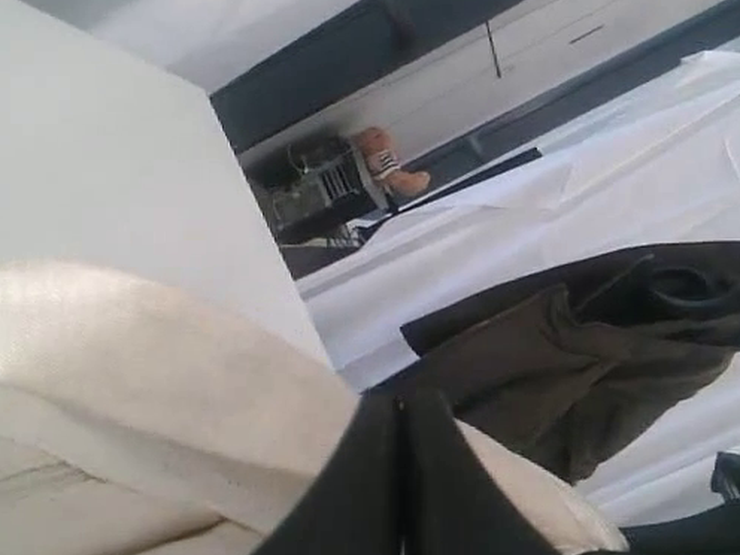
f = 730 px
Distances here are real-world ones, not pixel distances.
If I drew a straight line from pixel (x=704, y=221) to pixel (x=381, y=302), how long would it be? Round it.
A straight line from pixel (x=704, y=221) to pixel (x=381, y=302) would be 118 cm long.
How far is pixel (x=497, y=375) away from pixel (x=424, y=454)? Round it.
The estimated distance from pixel (x=424, y=454) to pixel (x=497, y=375) is 93 cm.
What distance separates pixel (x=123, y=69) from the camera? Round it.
Looking through the camera, pixel (x=123, y=69) is about 53 cm away.
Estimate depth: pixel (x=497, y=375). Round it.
The photo places pixel (x=497, y=375) at a depth of 100 cm.
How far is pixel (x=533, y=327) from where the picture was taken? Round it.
In this image, the depth of pixel (x=533, y=327) is roughly 106 cm.
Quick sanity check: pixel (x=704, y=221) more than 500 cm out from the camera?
No.
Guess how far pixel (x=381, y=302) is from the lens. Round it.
The z-distance from the camera to pixel (x=381, y=302) is 222 cm.
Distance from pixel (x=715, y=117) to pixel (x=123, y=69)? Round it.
Pixel (x=123, y=69) and pixel (x=715, y=117) sit about 241 cm from each other.
